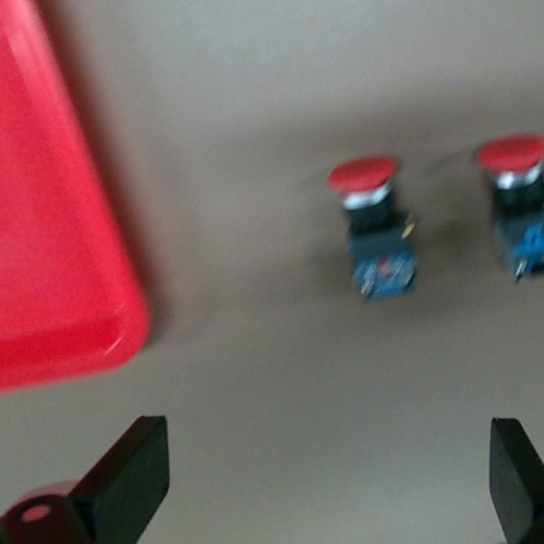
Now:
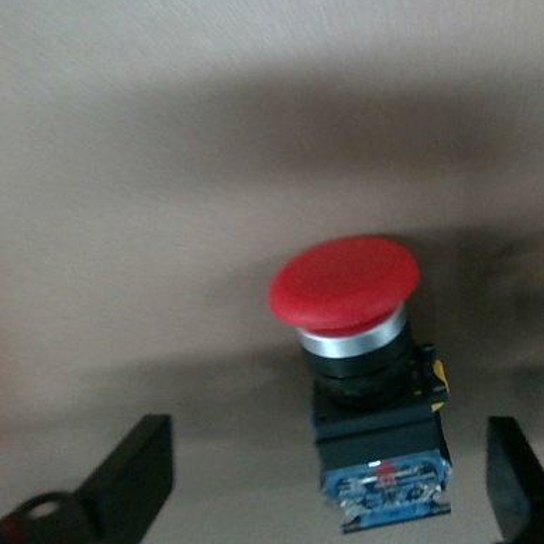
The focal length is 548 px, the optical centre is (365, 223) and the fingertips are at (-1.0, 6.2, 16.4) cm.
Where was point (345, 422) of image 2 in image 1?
[363, 237]
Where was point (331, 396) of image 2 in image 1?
[357, 228]
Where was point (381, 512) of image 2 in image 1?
[382, 290]
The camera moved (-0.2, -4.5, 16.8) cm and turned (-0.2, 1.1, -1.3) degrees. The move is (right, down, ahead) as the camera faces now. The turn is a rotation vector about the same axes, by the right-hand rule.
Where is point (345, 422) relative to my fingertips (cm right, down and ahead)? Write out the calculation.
Same point in image 1: (363, 237)
Lens distortion: small
With the camera's turn undone = (363, 237) rotated by (0.2, -1.1, 1.3) degrees = (352, 235)
Parallax in y = 235 - 422 = -187 px
Pixels from centre = 235 - 223 = 12 px
Depth = (focal length * move down - pixels from centre * move ahead) / parallax = (548 * (-4.5) - 12 * 16.8) / (-187) = (-2466 - 201.6) / (-187) = -2667.6 / (-187) = 14.3 cm
Right of the camera = (x - centre x) * depth / focal length = (345 - 365) * 14.3 / 548 = -0.5 cm
Down from the camera = (y - centre y) * depth / focal length = (422 - 223) * 14.3 / 548 = 5.2 cm
Offset = (right, down, depth) - fingertips = (-0.5, 5.2, 14.3) - (-1.0, 6.2, 16.4) = (0.5, -1.0, -2.1) cm
Would closing now pinch that exact spot? maybe
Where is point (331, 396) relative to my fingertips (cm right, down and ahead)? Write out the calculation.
Same point in image 1: (357, 228)
Lens distortion: small
With the camera's turn undone = (357, 228) rotated by (0.2, -1.1, 1.3) degrees = (346, 226)
Parallax in y = 226 - 396 = -170 px
Pixels from centre = 226 - 223 = 3 px
Depth = (focal length * move down - pixels from centre * move ahead) / parallax = (548 * (-4.5) - 3 * 16.8) / (-170) = (-2466 - 50.4) / (-170) = -2516.4 / (-170) = 14.8 cm
Right of the camera = (x - centre x) * depth / focal length = (331 - 365) * 14.8 / 548 = -0.9 cm
Down from the camera = (y - centre y) * depth / focal length = (396 - 223) * 14.8 / 548 = 4.7 cm
Offset = (right, down, depth) - fingertips = (-0.9, 4.7, 14.8) - (-1.0, 6.2, 16.4) = (0.1, -1.5, -1.6) cm
Would closing now pinch that exact spot? maybe
